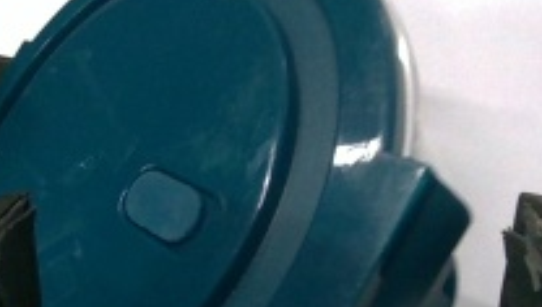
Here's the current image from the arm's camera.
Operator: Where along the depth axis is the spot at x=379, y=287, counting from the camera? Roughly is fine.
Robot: around 9 centimetres
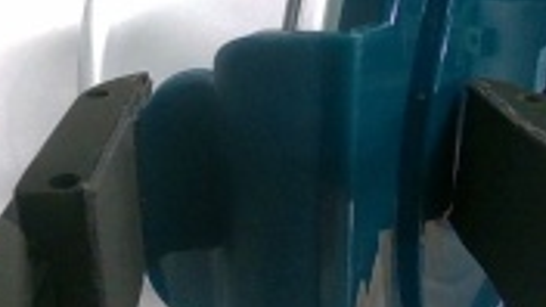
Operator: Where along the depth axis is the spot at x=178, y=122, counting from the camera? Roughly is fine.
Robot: around 10 centimetres
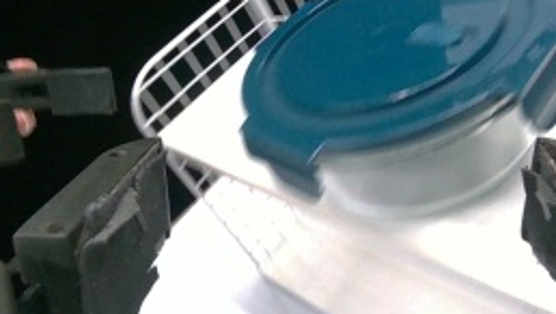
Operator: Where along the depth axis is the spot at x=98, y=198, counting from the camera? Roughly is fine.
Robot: around 7 centimetres
